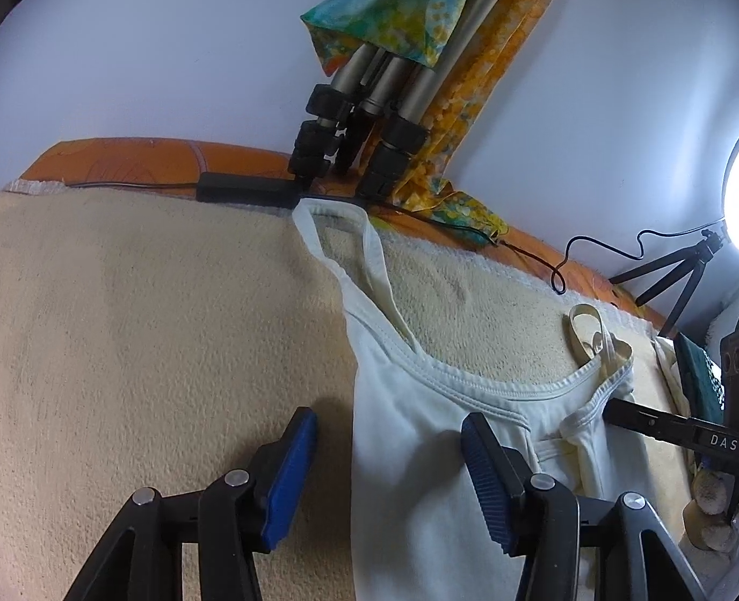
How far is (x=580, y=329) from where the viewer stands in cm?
25.4

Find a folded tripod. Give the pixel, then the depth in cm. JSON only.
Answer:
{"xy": [360, 113], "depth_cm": 19.6}

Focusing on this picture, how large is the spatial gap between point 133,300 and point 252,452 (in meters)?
0.087

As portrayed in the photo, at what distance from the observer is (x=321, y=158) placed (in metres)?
0.214

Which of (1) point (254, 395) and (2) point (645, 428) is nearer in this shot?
(1) point (254, 395)

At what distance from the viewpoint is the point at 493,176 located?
28.8cm

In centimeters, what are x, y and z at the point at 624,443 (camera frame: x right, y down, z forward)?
(17.3, 9.4, 15.8)

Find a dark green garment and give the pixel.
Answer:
(699, 370)

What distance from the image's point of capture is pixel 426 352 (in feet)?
0.546

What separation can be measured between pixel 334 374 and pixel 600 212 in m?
0.371

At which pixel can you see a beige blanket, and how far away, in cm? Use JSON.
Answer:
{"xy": [140, 333], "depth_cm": 11.5}

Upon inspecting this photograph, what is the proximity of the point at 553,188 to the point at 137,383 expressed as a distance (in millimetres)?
375

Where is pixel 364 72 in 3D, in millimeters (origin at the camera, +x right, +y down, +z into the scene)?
(-5, -142, 168)

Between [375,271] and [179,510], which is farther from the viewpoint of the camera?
[375,271]

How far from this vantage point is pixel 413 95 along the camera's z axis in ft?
0.585

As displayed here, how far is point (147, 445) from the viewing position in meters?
0.090

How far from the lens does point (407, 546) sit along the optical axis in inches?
3.68

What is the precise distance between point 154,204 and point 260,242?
73mm

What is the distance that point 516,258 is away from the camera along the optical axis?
0.937 ft
